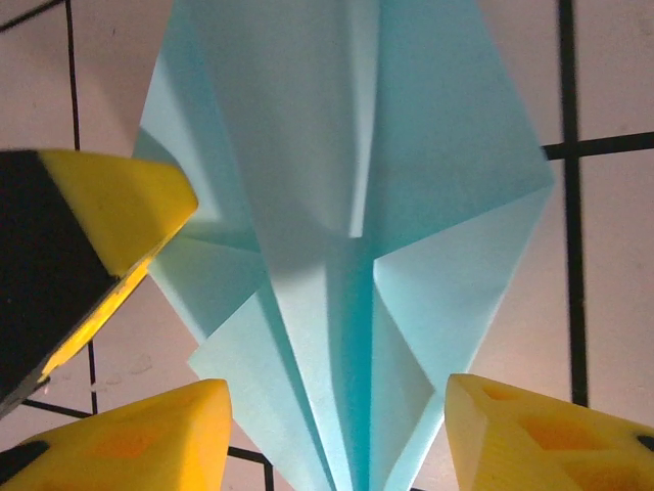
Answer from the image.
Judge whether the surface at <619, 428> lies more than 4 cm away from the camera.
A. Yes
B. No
A.
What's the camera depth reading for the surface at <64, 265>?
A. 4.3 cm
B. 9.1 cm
B.
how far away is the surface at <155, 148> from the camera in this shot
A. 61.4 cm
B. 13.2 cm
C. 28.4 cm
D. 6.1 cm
B.
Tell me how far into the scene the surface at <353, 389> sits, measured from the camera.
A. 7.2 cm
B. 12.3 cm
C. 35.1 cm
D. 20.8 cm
B.
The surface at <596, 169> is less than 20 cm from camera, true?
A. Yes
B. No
A.
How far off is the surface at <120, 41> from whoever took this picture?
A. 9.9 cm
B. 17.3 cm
B.
